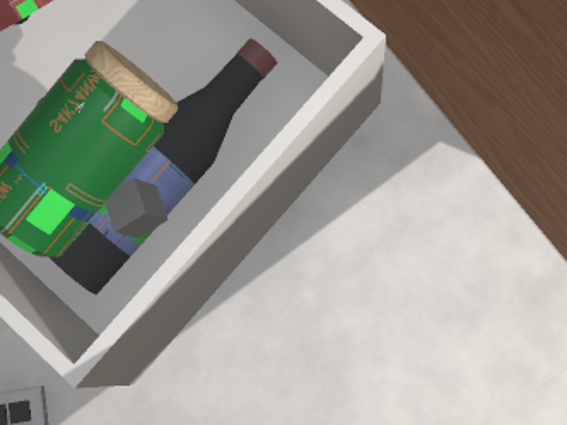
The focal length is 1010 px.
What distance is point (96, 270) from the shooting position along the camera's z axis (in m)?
0.761

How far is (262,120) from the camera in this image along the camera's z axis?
0.821m

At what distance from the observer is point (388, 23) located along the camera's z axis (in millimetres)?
1481

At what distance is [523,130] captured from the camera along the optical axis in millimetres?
1442

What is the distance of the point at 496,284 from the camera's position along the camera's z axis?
2.593 ft

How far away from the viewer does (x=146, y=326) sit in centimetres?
67.8

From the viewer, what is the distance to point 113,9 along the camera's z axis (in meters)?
0.845
